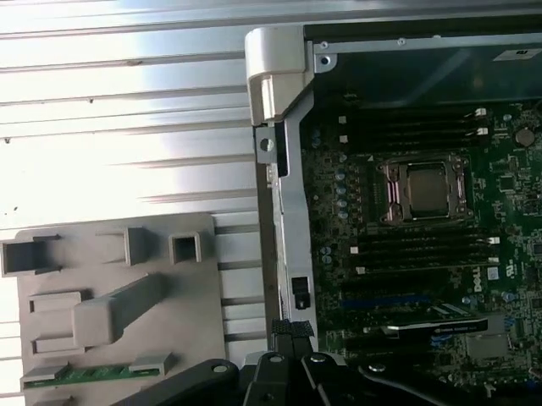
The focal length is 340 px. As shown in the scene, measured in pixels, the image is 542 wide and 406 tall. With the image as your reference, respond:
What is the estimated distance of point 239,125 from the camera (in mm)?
379

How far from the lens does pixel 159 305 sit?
362 mm

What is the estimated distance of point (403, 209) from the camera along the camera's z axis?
13.93 inches

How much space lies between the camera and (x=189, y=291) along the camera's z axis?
36.5cm

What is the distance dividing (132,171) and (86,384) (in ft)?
0.774

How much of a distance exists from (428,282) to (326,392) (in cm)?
31.0

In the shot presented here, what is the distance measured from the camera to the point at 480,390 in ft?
1.164

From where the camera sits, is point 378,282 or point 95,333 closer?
point 95,333

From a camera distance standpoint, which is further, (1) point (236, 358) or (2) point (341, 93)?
(1) point (236, 358)

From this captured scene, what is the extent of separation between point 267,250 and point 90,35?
0.316 m

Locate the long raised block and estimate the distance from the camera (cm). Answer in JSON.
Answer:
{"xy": [110, 309], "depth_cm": 22.8}

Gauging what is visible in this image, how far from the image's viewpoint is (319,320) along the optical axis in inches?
13.90

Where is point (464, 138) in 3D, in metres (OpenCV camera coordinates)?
(0.212, -0.076, 0.362)

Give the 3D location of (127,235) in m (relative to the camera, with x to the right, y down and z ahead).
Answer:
(-0.139, 0.027, 0.328)

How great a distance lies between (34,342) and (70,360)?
4.1cm

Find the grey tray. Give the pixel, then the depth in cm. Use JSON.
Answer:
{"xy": [168, 312], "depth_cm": 36.3}

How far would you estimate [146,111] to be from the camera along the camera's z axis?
1.238ft

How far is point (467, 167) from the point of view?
363 millimetres

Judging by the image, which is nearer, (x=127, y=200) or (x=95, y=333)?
(x=95, y=333)
